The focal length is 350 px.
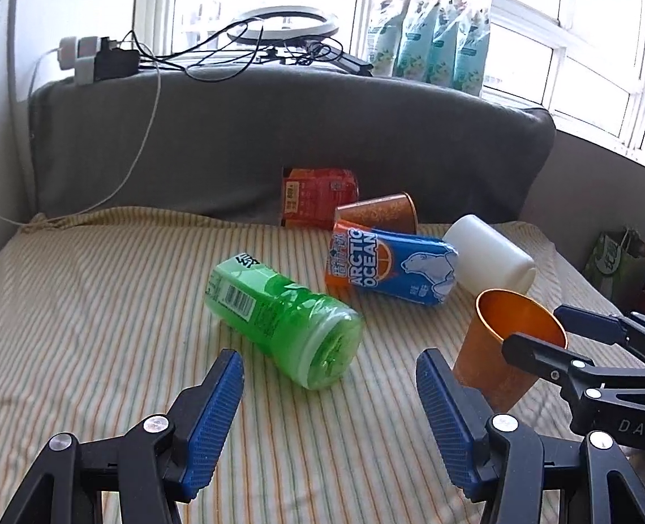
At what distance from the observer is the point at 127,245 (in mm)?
374

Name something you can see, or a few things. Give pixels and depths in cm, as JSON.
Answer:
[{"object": "cup", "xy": [494, 345], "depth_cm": 17.8}, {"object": "green bottle", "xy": [280, 318], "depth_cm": 23.4}]

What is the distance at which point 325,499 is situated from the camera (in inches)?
6.88

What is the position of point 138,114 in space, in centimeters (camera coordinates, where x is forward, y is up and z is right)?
(38.2, 19.3, -24.2)

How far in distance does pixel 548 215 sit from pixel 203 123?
2.051ft

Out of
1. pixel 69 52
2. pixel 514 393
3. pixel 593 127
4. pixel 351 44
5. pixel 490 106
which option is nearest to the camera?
pixel 514 393

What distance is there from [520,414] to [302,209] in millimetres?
328

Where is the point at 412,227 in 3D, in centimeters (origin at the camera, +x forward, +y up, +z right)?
(37.9, 3.9, 10.0)

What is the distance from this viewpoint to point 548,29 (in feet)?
3.212

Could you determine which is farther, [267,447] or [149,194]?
[149,194]

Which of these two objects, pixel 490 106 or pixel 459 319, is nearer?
pixel 459 319

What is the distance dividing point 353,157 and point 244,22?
0.495m

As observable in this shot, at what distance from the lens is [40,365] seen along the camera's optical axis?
8.51 inches

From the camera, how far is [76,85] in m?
0.348

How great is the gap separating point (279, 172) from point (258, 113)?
86 millimetres

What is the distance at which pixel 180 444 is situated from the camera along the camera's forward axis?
0.065 meters

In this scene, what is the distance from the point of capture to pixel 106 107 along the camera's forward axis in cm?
37.1

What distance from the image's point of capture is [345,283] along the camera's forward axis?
33.3 centimetres
